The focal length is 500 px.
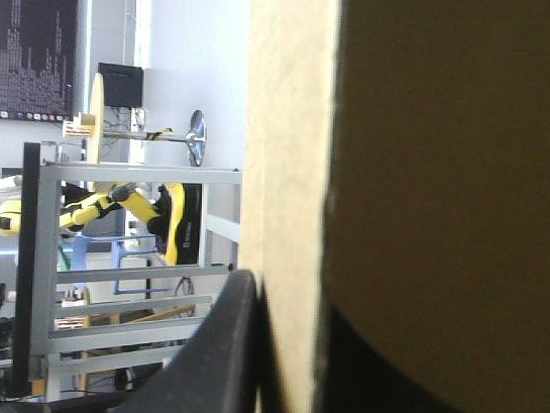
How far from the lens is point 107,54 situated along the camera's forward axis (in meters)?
3.914

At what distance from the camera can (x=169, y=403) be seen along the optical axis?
0.223ft

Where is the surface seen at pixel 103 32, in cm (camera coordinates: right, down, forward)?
(-136.1, -137.9, 387.6)

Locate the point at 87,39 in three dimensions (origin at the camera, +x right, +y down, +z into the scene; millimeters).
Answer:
(-1472, -1308, 3835)

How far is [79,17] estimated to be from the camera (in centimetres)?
378.5

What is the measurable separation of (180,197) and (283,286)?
218.4cm

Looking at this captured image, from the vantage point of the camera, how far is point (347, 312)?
8.9 centimetres

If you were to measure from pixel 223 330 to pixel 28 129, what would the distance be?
4.199m

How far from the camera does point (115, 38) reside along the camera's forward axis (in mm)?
3917

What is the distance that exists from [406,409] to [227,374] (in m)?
0.025

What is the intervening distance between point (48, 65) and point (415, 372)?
13.842 ft

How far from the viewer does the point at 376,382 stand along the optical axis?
0.072 metres

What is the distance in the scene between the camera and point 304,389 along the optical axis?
76mm

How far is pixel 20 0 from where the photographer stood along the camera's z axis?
11.861 feet

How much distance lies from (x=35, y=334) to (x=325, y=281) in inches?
50.10

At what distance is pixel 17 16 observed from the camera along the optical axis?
3.625 meters

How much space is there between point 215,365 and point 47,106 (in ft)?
13.766

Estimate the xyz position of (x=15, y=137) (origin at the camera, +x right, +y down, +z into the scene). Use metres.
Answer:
(-1.971, -0.524, 3.766)
